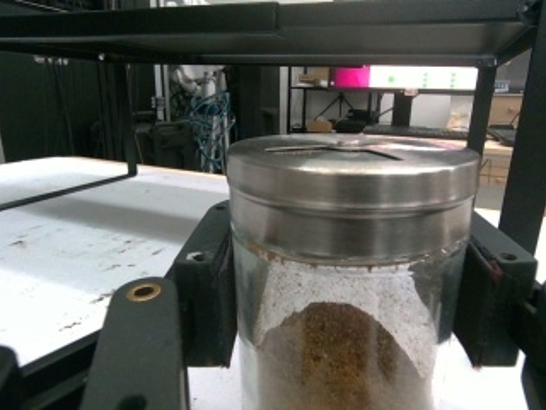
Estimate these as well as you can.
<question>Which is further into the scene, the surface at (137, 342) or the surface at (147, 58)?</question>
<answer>the surface at (147, 58)</answer>
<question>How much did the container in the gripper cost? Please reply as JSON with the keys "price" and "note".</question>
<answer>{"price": null, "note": "The photo doesn't show what the container cost, so I can't tell."}</answer>
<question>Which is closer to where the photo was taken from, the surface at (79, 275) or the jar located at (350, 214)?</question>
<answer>the jar located at (350, 214)</answer>
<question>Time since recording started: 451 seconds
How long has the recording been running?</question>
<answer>451 seconds</answer>
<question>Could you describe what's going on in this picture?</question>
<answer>A black gripper is holding a clear container with a silver metal lid and brown, grainy contents. It is over a white, slightly marked tabletop, beneath a black metal frame. Behind it is a cluttered room with bundled cables and shelving.</answer>
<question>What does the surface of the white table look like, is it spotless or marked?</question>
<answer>Marked with dark scuffs and specks</answer>
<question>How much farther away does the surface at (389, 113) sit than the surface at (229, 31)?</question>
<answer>2.787 meters</answer>
